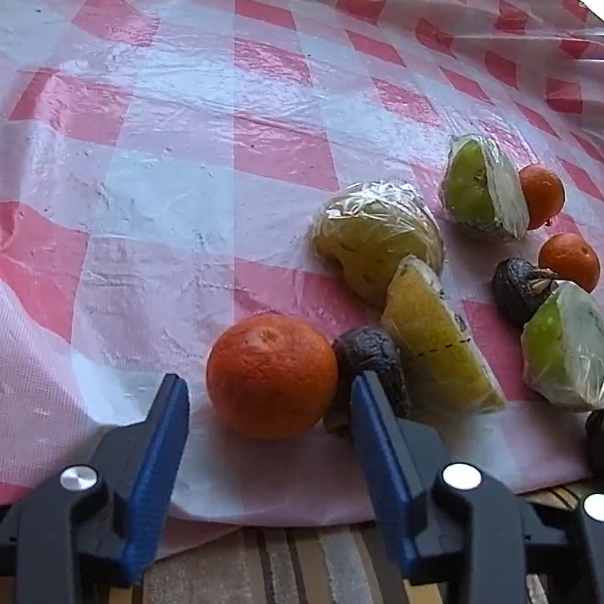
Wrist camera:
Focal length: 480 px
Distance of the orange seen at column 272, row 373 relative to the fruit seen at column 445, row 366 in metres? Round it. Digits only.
0.06
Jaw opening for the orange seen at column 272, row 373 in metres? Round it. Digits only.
0.04
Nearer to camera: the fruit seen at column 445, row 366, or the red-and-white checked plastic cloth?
fruit
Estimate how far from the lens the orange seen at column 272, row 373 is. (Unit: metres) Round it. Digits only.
0.12
